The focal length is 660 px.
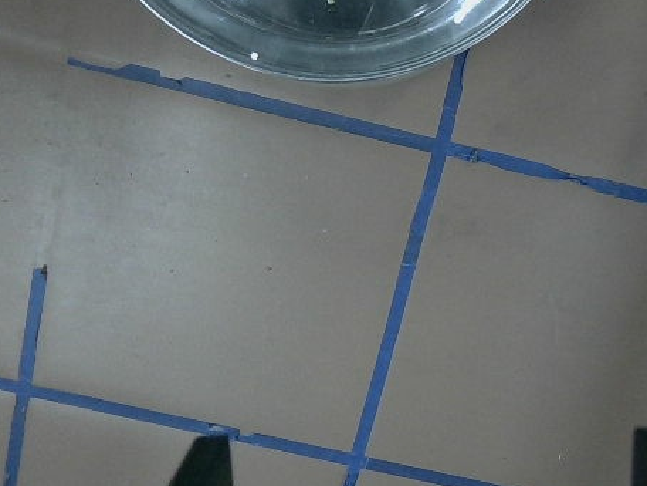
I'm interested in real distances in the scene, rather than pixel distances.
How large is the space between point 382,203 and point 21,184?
24.2cm

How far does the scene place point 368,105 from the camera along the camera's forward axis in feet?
1.412

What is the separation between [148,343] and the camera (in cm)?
48.2

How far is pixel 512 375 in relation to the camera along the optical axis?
0.471m

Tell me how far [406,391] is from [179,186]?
0.215 m

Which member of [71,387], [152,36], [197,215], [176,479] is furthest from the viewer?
[71,387]

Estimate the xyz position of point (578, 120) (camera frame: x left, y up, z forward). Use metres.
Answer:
(-0.169, 0.081, 0.423)

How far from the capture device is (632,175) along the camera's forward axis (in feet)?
1.409

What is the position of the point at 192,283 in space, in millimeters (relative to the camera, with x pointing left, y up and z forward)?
(90, -28, 469)

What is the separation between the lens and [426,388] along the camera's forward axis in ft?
1.568

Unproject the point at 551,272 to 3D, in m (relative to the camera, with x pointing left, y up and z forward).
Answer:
(-0.158, -0.021, 0.450)

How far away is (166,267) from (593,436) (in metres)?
0.332

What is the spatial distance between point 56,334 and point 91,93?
17.2 centimetres

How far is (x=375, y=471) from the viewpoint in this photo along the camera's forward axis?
1.630 feet

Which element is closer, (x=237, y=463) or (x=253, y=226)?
(x=253, y=226)

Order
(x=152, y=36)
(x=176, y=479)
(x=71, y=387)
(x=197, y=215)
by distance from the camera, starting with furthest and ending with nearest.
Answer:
(x=71, y=387) → (x=197, y=215) → (x=152, y=36) → (x=176, y=479)

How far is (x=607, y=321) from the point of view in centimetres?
45.6

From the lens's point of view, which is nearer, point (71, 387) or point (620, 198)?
point (620, 198)

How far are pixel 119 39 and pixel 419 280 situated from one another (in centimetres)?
25.4

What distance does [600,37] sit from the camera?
0.409 m

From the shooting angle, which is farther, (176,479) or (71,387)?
(71,387)

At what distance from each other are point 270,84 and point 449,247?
0.163 meters

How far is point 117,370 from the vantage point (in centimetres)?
48.9
